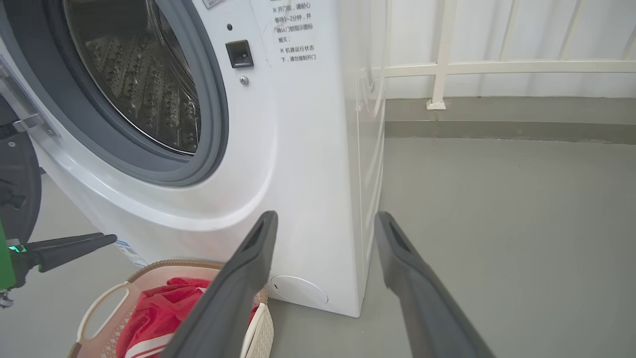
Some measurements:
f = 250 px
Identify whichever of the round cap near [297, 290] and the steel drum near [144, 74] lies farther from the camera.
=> The steel drum.
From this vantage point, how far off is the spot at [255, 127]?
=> 24.7 cm.
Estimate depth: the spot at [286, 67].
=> 18.5 cm.
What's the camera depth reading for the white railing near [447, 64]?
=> 79.8 cm.
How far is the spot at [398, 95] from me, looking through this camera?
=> 94.5 cm.
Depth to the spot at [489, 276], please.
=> 44.4 cm.
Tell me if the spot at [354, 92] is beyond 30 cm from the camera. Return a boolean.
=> False
